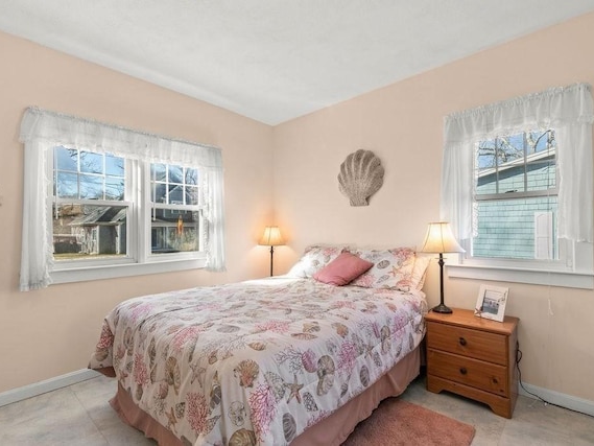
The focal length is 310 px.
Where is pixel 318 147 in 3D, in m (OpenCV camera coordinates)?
(0.26, -0.89, 3.72)

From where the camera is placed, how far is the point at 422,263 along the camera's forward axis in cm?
275

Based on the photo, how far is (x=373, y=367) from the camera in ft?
6.09

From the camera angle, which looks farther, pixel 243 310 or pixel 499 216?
pixel 499 216

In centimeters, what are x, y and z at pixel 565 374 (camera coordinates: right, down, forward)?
(184, 104, 215)

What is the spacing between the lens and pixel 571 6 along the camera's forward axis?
2041 mm

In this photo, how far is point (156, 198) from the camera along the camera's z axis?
3.14 meters

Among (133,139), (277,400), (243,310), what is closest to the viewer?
(277,400)

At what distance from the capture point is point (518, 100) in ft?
7.58

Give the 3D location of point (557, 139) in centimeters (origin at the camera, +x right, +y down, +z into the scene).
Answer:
(180, -58, 217)

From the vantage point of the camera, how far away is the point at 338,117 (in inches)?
138

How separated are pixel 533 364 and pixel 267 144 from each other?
3.51 meters

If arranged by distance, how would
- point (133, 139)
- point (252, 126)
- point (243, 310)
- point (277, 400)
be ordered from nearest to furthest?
point (277, 400) → point (243, 310) → point (133, 139) → point (252, 126)

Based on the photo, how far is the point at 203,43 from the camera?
7.87 ft

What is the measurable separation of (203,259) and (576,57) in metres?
3.55

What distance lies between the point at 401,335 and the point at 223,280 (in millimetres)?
2144

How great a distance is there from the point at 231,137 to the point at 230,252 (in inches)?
53.6

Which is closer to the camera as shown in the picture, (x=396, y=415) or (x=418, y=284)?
(x=396, y=415)

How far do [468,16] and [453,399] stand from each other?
2659 millimetres

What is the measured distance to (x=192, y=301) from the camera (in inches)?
84.7

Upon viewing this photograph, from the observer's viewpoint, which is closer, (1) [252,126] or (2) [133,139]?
(2) [133,139]

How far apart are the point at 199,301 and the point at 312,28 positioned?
6.84 feet

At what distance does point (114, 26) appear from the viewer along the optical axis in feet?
7.25
